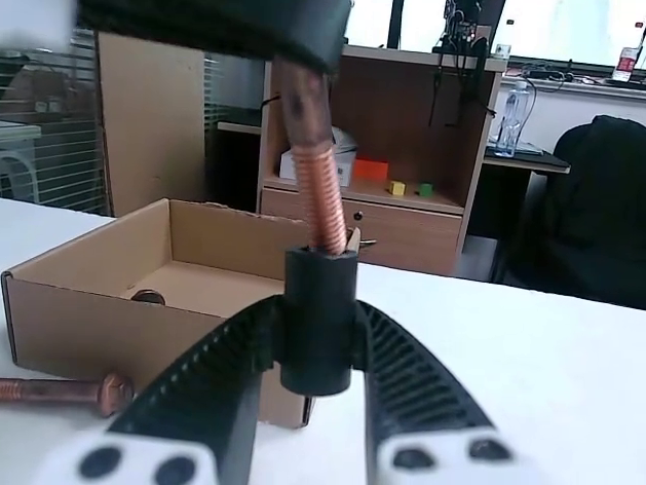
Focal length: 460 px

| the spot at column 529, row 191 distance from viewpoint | 179.7 centimetres |
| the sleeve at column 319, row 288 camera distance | 11.8 centimetres |
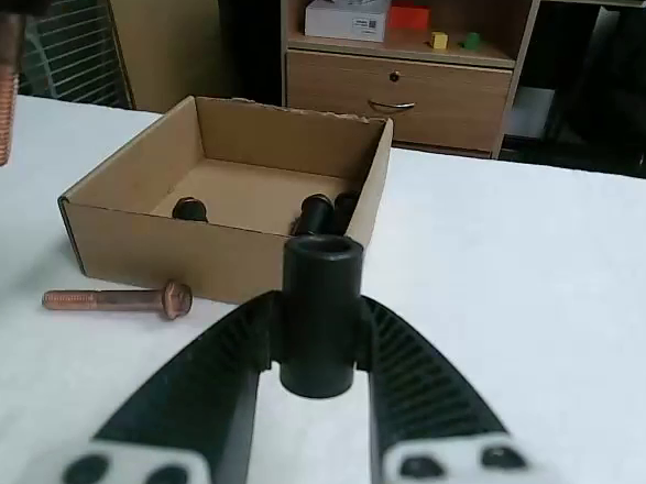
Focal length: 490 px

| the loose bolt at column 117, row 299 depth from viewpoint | 25.3 centimetres |
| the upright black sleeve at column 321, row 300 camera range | 11.6 centimetres |
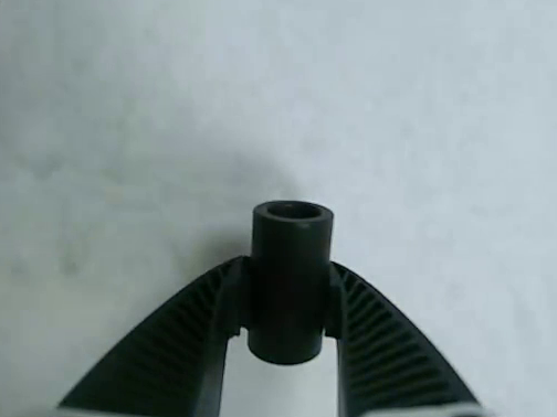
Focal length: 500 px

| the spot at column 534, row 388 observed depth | 14.4 centimetres |
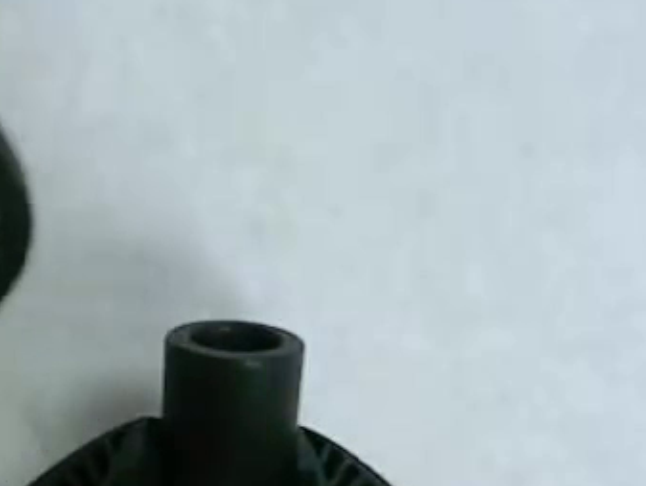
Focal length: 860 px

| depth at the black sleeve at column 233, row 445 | 12.0 centimetres |
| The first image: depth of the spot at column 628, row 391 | 27.4 centimetres |
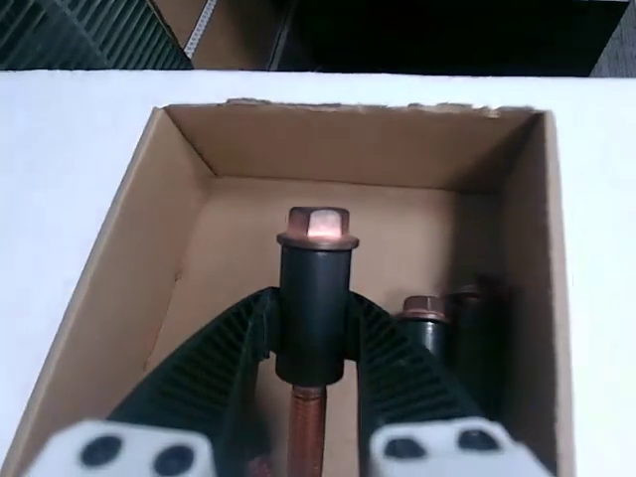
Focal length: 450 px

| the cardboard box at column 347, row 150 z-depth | 19.4 centimetres |
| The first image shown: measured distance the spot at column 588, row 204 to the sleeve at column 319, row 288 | 185.0 centimetres |
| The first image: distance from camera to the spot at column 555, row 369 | 29.0 centimetres |
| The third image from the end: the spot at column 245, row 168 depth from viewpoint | 14.5 centimetres |
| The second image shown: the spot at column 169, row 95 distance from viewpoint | 125.6 centimetres |
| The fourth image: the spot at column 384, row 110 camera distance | 14.9 centimetres |
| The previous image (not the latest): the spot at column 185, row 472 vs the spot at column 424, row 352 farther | The spot at column 424, row 352 |
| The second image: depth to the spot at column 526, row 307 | 27.3 centimetres |
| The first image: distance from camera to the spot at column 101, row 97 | 101.1 centimetres |
